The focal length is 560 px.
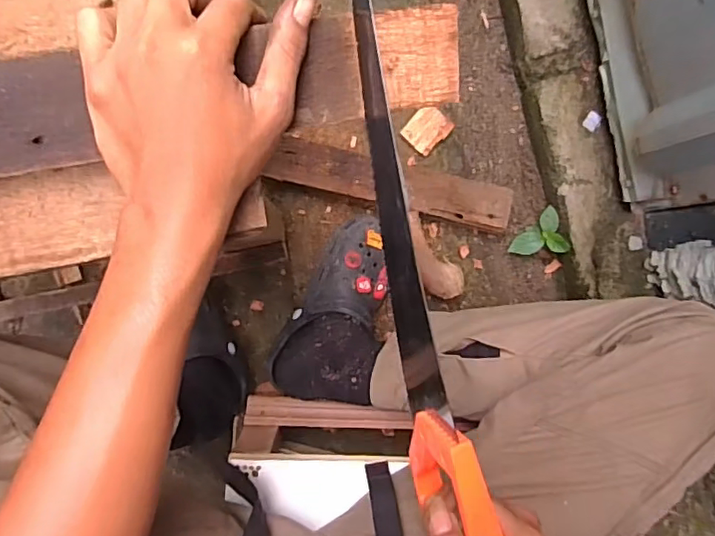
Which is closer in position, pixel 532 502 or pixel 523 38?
pixel 532 502

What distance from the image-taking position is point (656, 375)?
19.51 inches

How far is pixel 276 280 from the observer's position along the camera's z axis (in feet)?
2.546

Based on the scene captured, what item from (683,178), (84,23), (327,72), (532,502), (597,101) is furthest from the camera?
(597,101)

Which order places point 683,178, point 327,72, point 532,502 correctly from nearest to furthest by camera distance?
point 327,72 < point 532,502 < point 683,178

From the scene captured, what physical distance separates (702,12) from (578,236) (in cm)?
31.1

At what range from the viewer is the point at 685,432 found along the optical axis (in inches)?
19.01

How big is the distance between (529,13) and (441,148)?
0.213 meters

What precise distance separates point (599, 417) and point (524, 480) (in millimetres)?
91

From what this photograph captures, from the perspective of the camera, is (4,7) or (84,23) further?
(4,7)

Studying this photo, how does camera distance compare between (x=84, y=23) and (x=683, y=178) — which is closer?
(x=84, y=23)

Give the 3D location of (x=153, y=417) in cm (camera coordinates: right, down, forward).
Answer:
(-10.7, 7.9, 30.2)

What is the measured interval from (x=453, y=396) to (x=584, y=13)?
0.545 m

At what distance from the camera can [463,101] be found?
0.809m

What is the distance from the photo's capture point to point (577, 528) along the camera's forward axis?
1.561 ft

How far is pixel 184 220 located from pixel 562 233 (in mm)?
616

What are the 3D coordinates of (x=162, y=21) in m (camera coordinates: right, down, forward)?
(-0.093, -0.118, 0.274)

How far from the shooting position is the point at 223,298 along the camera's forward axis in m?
0.771

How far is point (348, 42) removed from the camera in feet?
1.027

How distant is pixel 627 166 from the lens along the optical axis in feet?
2.348

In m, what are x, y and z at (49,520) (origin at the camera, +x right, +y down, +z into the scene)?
(-0.151, 0.124, 0.283)

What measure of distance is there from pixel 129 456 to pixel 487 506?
0.655 feet

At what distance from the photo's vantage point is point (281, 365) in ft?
2.297
